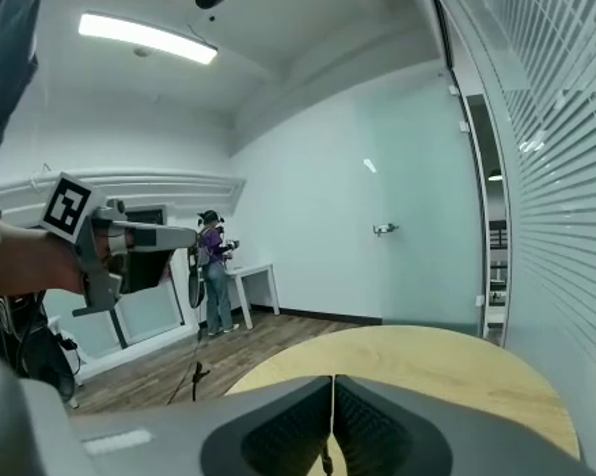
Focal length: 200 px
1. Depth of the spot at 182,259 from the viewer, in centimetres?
About 272.7 centimetres.
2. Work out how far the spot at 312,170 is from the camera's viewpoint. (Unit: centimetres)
Estimated at 218.7 centimetres.
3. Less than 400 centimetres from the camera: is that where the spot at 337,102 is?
Yes
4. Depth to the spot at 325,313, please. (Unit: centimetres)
About 224.5 centimetres.
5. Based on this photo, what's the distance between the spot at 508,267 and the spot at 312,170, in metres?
Close to 1.956 metres.
